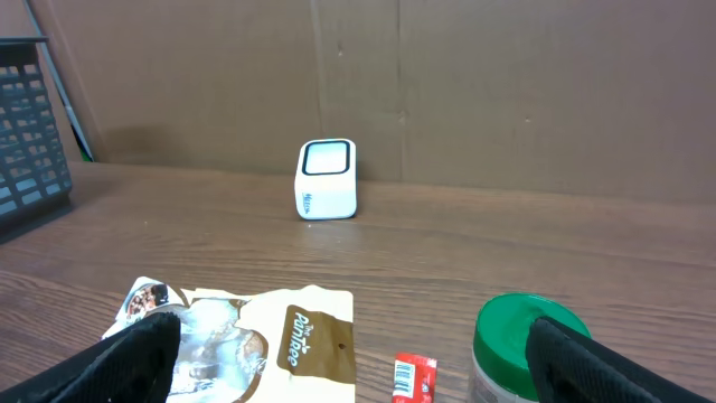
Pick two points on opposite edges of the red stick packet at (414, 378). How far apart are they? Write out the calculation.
Actual size ≈ 3.2 cm
Endpoints: (394, 377), (434, 380)
Size in pixels = sqrt((434 - 394)^2 + (380 - 377)^2) = 40 px
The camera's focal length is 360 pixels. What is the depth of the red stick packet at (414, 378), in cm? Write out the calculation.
Depth = focal length * actual size / size in pixels = 360 * 3.2 / 40 = 28.8 cm
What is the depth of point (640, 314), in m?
0.33
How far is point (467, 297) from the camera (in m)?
0.37
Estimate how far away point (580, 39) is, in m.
0.47
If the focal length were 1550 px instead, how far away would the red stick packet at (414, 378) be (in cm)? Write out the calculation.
Depth = focal length * actual size / size in pixels = 1550 * 3.2 / 40 = 124.0 cm
